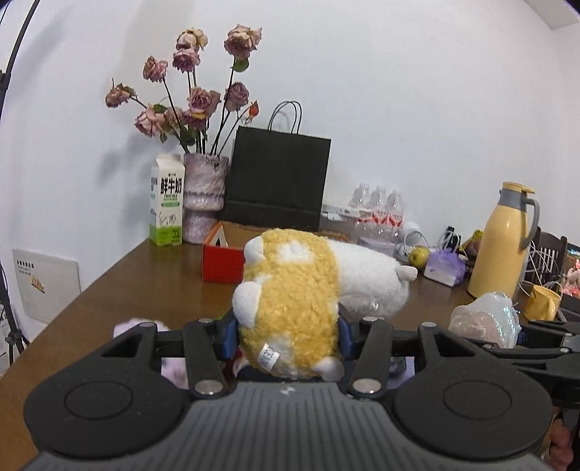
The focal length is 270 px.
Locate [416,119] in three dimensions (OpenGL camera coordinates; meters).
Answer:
(0.449, 0.432, -0.805)

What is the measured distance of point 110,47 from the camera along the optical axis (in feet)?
1.97

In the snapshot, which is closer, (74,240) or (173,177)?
(173,177)

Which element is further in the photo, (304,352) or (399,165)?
(399,165)

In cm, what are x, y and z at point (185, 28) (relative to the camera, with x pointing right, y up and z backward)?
(-33.9, 69.9, -63.1)

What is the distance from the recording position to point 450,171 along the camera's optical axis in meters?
0.87

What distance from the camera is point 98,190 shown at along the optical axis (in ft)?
2.40

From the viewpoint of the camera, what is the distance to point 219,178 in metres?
0.68

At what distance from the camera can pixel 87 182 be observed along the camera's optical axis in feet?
2.35

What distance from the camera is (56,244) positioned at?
0.75 metres

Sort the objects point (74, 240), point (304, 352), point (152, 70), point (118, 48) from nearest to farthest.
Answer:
point (304, 352) → point (152, 70) → point (118, 48) → point (74, 240)

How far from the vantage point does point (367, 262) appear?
0.536ft

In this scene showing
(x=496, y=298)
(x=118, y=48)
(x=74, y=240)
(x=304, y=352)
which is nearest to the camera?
(x=304, y=352)

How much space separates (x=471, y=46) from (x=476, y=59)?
2.62 inches

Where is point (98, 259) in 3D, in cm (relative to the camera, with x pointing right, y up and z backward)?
(-67.4, -6.2, -79.0)

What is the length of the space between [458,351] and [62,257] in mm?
1144

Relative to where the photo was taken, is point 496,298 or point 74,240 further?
point 74,240

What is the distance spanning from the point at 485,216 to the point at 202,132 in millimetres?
1124

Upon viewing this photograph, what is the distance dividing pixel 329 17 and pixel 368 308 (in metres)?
0.96

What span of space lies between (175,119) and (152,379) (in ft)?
2.31

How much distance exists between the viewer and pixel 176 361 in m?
0.20

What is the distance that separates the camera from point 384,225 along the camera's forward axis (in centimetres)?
84.0

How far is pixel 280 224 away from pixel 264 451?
69.2 centimetres
